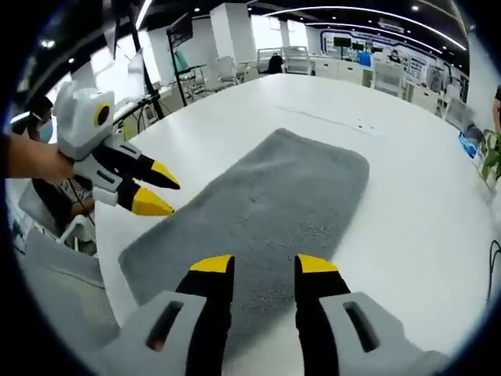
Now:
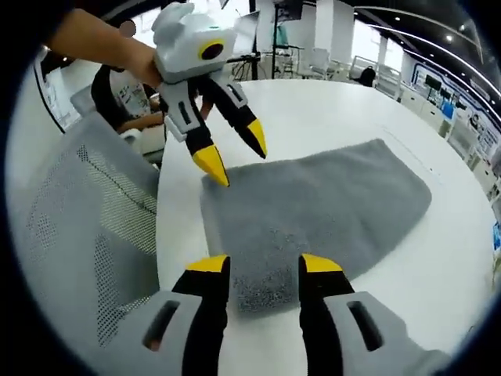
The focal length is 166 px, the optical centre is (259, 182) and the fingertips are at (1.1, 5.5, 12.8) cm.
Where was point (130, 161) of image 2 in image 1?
[73, 259]
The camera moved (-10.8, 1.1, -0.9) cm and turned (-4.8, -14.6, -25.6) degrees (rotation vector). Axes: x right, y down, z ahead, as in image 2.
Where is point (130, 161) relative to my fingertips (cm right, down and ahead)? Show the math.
In image 1: (73, 259)
Lens distortion: too large to triangulate
Estimated depth ≈ 21.0 cm
Right of the camera ≈ -21.2 cm
Down from the camera ≈ -3.5 cm
From the fingertips = (right, down, depth) − fingertips = (-21.2, -3.5, 21.0) − (1.1, 5.5, 12.8) = (-22.3, -9.0, 8.2) cm
Would the fingertips close on that exact spot? no
